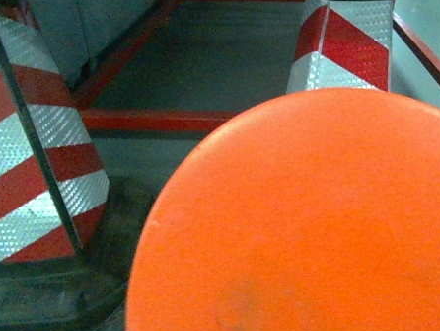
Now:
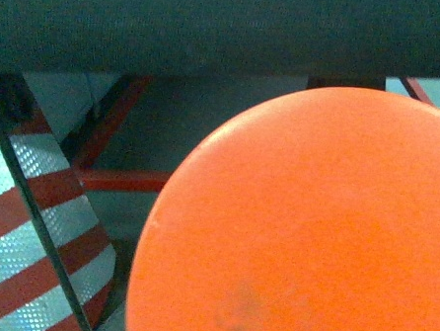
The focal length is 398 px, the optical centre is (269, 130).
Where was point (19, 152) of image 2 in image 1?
[2, 34]
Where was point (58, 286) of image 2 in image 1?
[47, 191]
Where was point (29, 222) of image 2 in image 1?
[14, 115]
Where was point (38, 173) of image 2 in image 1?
[25, 64]
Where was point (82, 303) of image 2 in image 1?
[72, 216]
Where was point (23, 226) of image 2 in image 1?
[8, 119]
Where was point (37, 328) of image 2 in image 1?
[25, 240]
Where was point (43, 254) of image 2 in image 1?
[30, 153]
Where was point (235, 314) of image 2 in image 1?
moved
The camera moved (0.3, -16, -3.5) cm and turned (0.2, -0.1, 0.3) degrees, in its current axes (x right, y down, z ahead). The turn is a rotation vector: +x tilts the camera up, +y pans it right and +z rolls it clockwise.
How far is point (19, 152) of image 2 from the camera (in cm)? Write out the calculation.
Match in image 1: (2, 34)
Lens distortion: small
Without the rotation = (2, 34) rotated by (-0.2, 0.1, -0.3) degrees = (3, 37)
Disparity in y = 37 − 152 = -115 px
Pixels from centre = 37 − 130 = -93 px
Depth = (focal length × move down − pixels from centre × move ahead) ÷ disparity = (398 × (-16) − (-93) × (-3.5)) ÷ (-115) = (-6368 − 325.5) ÷ (-115) = -6693.5 ÷ (-115) = 58.2 cm
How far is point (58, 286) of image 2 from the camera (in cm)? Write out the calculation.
Match in image 1: (47, 191)
Lens distortion: small
Without the rotation = (47, 191) rotated by (-0.2, 0.1, -0.3) degrees = (48, 194)
Disparity in y = 194 − 286 = -92 px
Pixels from centre = 194 − 130 = 64 px
Depth = (focal length × move down − pixels from centre × move ahead) ÷ disparity = (398 × (-16) − 64 × (-3.5)) ÷ (-92) = (-6368 − (-224)) ÷ (-92) = -6144 ÷ (-92) = 66.8 cm
